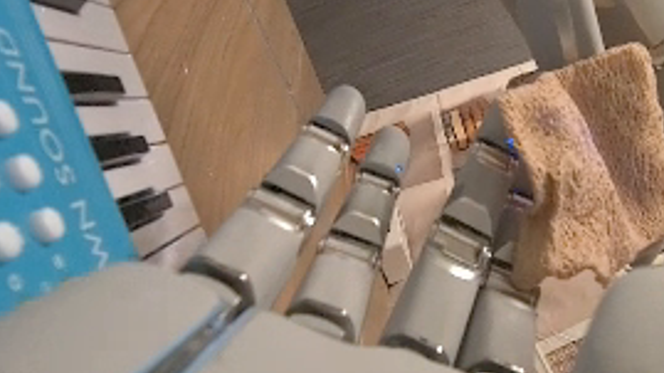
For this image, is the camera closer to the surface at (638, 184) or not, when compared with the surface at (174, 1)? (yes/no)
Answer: Yes
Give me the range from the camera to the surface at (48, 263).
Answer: 12.9 cm
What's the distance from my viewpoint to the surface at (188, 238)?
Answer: 22.5 cm
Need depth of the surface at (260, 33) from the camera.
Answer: 60.5 cm
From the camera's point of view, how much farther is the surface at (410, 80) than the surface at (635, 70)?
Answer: 195.3 cm
